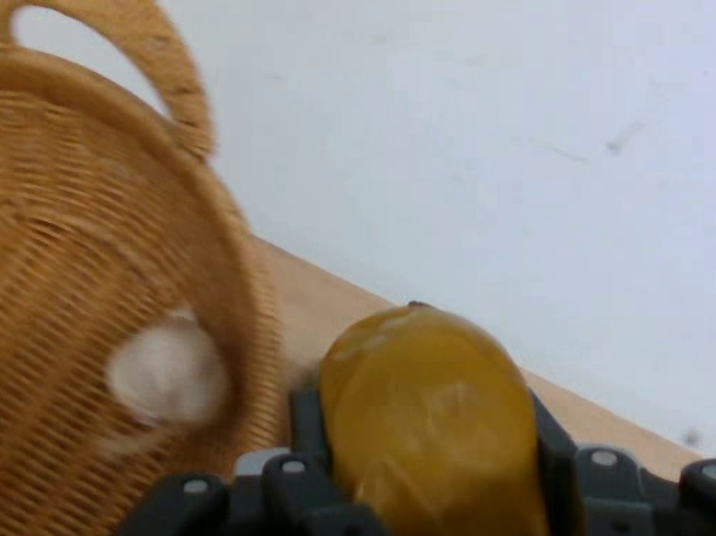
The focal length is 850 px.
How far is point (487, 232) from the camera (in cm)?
37.5
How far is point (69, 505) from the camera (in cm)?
35.1
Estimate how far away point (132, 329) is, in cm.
36.8
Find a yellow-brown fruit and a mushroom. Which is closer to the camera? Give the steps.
Yellow-brown fruit: pixel (437, 430), depth ≈ 15.8 cm
Mushroom: pixel (167, 374), depth ≈ 32.0 cm
Comparison: 15.8 < 32.0
Closer to the camera: yellow-brown fruit
